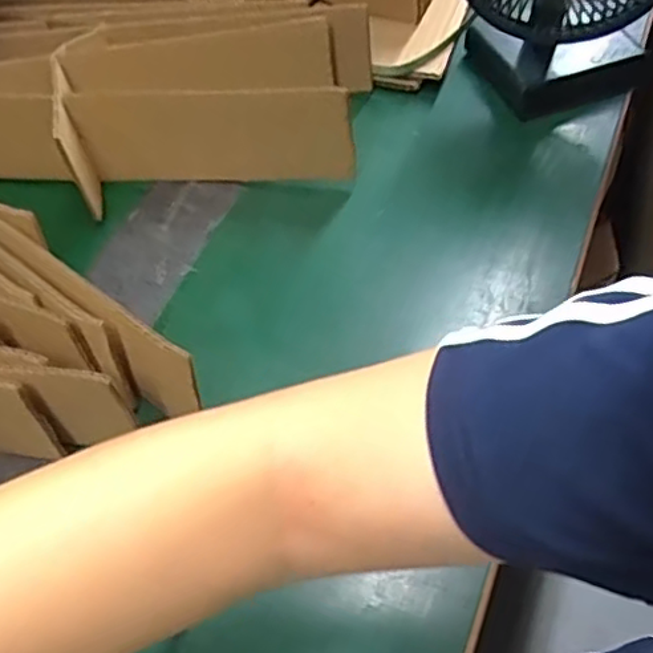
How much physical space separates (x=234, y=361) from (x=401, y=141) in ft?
0.852

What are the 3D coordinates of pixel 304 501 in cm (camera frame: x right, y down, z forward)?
(-0.7, 6.0, 26.2)

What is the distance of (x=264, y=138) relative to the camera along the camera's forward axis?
0.592 meters

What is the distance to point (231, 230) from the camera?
23.35 inches

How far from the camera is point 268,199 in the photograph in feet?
2.041

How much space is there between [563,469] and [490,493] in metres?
0.023

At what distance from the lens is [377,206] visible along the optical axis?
617mm

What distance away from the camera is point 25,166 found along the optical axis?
652 mm

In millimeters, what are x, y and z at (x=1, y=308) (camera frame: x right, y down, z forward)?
(-193, -10, 457)

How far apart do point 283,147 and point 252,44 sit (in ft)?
0.322

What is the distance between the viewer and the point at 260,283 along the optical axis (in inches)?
22.34

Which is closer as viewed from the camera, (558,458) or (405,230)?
(558,458)

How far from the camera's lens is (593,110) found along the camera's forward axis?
672 mm

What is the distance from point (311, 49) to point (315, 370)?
0.282 m

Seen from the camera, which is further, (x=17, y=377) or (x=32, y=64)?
(x=32, y=64)

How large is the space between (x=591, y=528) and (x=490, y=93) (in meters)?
0.550

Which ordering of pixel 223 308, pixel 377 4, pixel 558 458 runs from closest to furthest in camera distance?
pixel 558 458, pixel 223 308, pixel 377 4

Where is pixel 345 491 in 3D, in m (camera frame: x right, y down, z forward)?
(0.007, 0.056, 0.260)

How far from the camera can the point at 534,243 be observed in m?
0.590

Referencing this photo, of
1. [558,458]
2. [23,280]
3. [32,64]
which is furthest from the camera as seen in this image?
[32,64]

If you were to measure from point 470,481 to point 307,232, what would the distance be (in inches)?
15.39

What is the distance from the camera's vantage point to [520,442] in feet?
0.750

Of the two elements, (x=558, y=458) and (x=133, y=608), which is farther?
(x=133, y=608)
